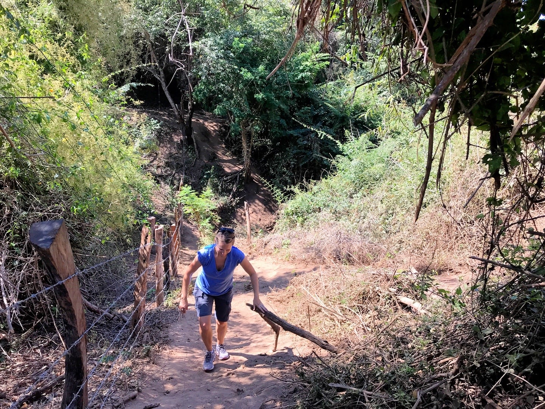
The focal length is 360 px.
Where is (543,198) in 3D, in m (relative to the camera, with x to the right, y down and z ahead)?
(1.67, -0.04, 2.23)

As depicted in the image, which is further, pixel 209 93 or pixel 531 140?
pixel 209 93

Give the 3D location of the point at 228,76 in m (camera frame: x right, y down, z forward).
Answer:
(-1.66, -4.80, 13.59)

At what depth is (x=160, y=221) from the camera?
508 inches

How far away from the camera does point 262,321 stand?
602 centimetres

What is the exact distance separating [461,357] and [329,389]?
1121 millimetres

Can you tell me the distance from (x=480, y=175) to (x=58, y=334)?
7.00 metres

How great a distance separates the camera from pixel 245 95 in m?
14.0

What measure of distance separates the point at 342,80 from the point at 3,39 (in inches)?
586

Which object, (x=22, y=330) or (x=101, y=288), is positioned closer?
(x=22, y=330)

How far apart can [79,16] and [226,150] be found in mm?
9963

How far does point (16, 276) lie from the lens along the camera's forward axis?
3.80 meters

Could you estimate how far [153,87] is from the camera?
58.1 feet

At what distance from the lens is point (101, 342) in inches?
170

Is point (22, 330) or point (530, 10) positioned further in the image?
point (22, 330)

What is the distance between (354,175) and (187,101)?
10.2 metres

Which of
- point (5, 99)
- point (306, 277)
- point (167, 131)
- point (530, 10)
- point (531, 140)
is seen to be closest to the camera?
point (530, 10)

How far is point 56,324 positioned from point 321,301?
3.34 meters

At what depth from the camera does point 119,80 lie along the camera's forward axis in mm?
15812

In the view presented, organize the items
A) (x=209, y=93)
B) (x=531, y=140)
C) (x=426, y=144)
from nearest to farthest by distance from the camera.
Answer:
(x=531, y=140)
(x=426, y=144)
(x=209, y=93)

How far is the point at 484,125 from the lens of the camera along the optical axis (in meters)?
2.05

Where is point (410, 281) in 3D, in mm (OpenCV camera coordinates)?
(1818, 1010, 4762)

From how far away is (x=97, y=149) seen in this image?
5832 millimetres
